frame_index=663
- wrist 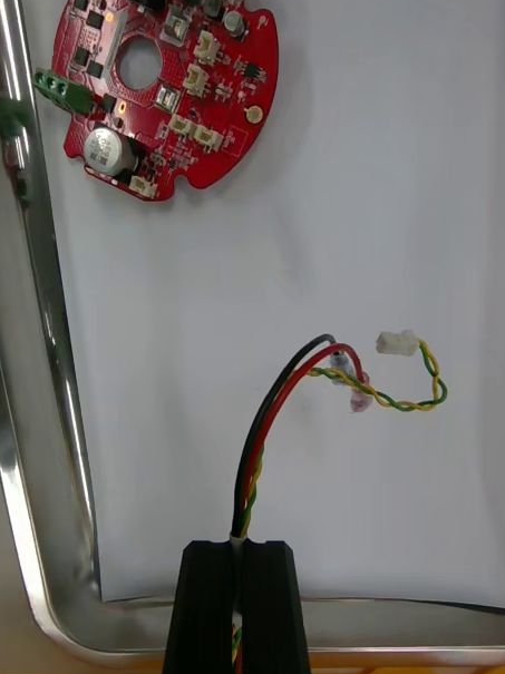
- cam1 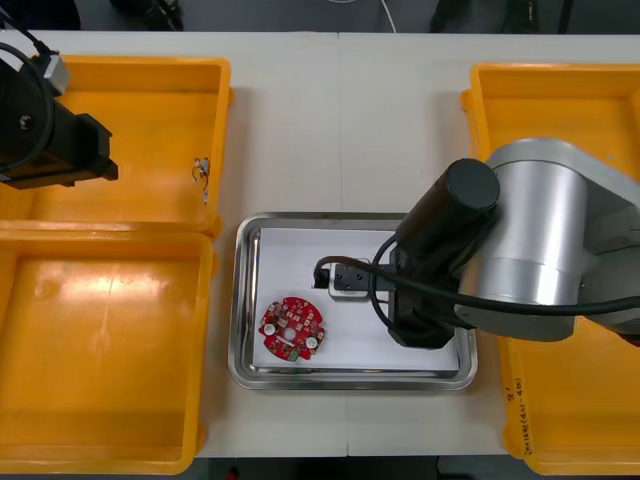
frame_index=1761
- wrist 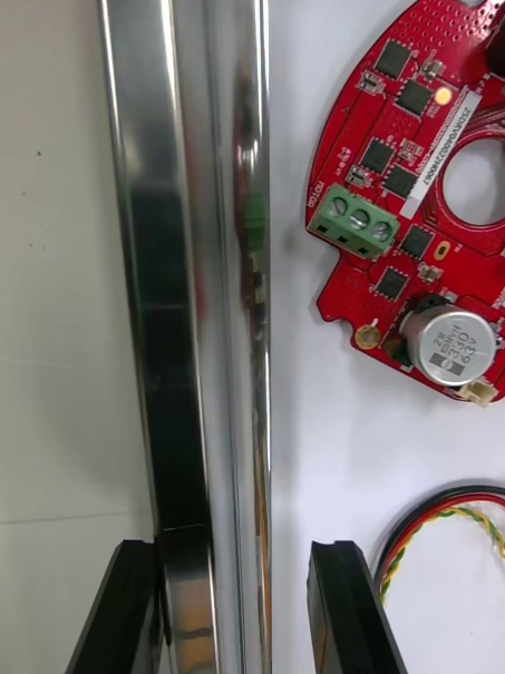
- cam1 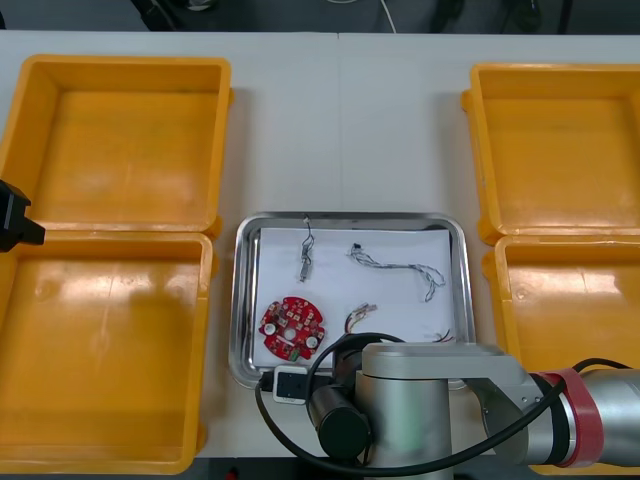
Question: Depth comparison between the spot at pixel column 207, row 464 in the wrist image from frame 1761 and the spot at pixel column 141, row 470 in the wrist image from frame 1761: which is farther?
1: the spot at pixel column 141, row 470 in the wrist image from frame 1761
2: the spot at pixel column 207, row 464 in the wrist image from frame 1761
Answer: 1

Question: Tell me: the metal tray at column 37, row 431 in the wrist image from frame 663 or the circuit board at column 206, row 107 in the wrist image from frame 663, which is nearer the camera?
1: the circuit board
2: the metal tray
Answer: 1

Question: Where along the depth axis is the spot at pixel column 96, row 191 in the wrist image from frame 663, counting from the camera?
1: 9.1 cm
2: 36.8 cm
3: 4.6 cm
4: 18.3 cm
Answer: 4

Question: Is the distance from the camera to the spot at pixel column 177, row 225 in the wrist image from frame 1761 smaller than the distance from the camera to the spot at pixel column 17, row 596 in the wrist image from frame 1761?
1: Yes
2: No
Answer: 1

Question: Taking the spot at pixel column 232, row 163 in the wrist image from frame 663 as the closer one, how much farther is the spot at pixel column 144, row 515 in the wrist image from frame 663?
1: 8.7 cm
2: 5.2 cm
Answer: 2

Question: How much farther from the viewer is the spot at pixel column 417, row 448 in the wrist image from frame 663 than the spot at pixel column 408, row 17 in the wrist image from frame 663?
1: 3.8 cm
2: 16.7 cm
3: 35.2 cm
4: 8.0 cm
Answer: 1

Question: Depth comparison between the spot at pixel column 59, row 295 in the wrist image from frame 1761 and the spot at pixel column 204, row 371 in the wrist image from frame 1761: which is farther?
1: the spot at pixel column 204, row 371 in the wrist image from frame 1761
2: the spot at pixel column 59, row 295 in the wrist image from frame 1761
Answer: 2

